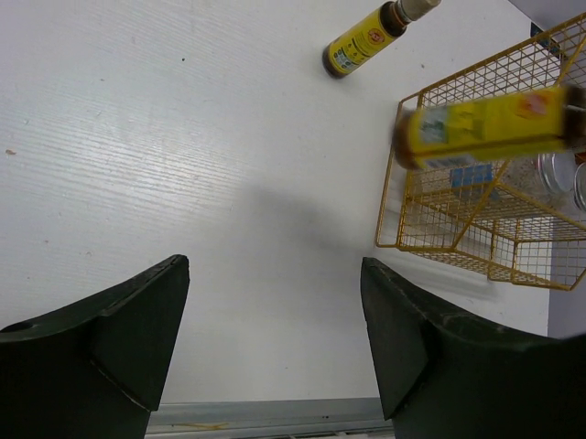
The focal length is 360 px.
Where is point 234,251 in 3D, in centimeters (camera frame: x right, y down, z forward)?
(-5.5, 3.0, 38.7)

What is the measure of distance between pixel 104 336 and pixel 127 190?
28.5 centimetres

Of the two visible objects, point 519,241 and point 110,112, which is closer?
point 110,112

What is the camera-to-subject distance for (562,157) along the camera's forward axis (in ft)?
1.159

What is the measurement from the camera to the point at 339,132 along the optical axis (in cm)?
45.9

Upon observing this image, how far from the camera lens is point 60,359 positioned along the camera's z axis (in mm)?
66

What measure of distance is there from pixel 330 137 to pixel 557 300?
0.597 m

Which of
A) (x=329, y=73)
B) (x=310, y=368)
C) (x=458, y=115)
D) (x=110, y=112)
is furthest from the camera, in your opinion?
(x=329, y=73)

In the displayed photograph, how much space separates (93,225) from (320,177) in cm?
25.4

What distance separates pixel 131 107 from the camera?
344 mm

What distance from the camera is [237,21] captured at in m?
0.399

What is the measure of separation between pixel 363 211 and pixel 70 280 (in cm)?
33.9

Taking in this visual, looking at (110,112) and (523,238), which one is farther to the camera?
(523,238)

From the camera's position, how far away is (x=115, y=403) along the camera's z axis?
0.087 metres

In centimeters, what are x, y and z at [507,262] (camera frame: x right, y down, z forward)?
(38.2, 6.7, 61.4)

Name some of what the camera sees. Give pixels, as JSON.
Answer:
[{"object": "yellow wire basket", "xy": [431, 219]}]

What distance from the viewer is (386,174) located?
492 millimetres

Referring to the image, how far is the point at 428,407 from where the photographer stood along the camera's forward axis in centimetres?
7.7
